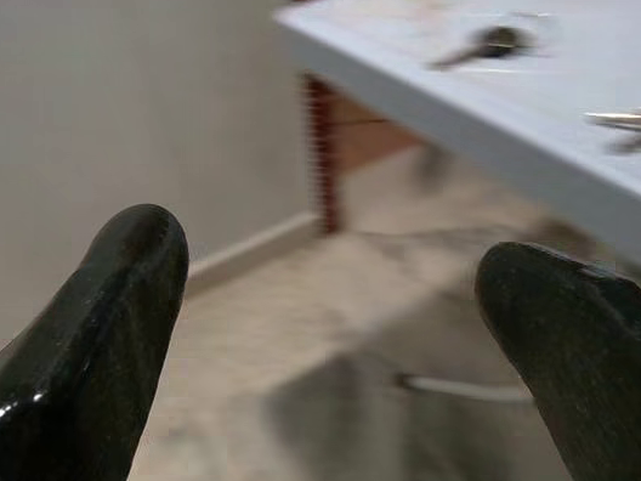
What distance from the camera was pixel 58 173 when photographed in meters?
0.846

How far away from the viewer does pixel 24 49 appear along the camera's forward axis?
0.752 metres

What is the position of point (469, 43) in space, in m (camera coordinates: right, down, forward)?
(0.122, -0.161, 0.400)

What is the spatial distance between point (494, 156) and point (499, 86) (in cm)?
5.6

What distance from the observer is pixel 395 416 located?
0.914 metres

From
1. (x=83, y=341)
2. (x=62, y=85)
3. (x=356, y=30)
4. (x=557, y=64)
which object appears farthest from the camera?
(x=62, y=85)

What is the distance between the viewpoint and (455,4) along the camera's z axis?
1.534 ft

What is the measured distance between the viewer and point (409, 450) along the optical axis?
0.876 m

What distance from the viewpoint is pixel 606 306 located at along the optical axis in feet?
0.235

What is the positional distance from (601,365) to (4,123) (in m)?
0.921

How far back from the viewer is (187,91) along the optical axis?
0.883m

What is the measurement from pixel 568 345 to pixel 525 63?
1.133 ft

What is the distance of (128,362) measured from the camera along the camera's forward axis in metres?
0.071

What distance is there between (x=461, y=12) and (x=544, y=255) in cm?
42.7

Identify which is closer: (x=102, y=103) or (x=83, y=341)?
(x=83, y=341)

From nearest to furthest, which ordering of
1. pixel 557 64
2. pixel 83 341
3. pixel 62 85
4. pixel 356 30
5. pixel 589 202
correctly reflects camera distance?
pixel 83 341, pixel 589 202, pixel 557 64, pixel 356 30, pixel 62 85

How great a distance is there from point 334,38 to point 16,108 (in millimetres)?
613

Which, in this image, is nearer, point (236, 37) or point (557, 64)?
point (557, 64)

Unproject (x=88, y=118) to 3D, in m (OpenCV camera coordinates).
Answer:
(-0.399, -0.209, 0.827)

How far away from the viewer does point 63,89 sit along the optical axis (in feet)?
2.600

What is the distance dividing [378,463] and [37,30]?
35.64 inches

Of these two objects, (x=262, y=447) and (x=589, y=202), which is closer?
(x=589, y=202)

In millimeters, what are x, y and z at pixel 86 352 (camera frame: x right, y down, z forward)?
(-29, 14, 60)
